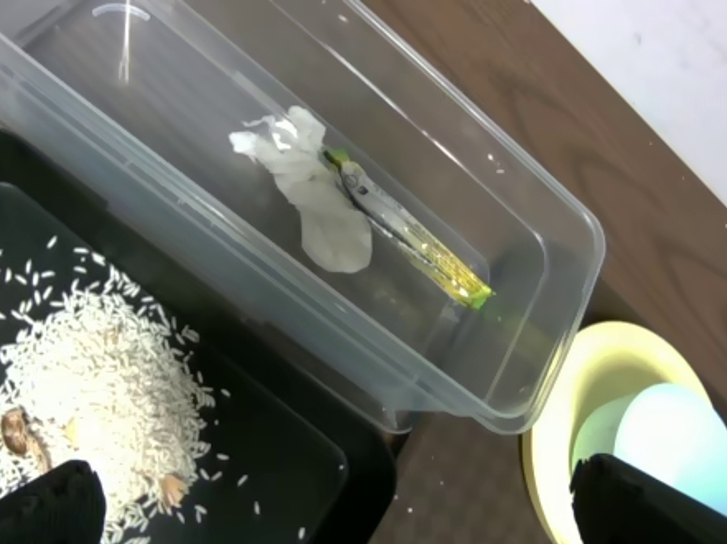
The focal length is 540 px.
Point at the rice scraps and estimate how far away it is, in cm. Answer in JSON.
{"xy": [99, 396], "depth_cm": 26.2}
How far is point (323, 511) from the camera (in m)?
0.296
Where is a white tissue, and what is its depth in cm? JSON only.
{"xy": [322, 196], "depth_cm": 29.7}
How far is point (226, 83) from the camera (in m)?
0.332
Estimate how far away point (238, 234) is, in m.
0.210
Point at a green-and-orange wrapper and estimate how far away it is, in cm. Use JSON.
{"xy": [421, 248], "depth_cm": 31.4}
